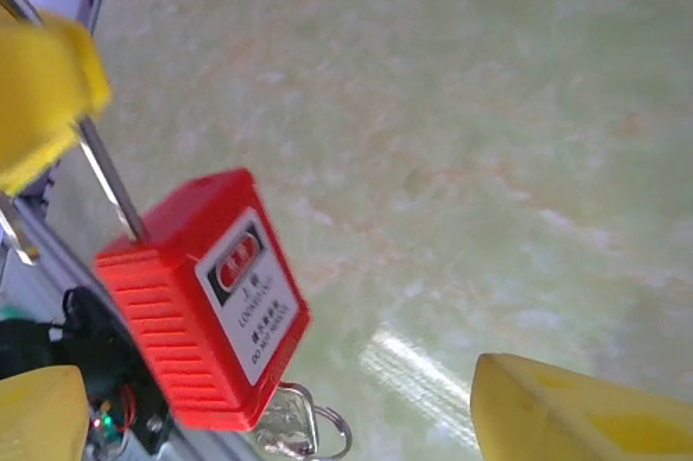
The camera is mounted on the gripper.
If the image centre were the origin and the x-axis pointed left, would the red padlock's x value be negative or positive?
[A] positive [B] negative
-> A
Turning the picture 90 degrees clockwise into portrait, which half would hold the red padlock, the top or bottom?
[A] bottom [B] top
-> B
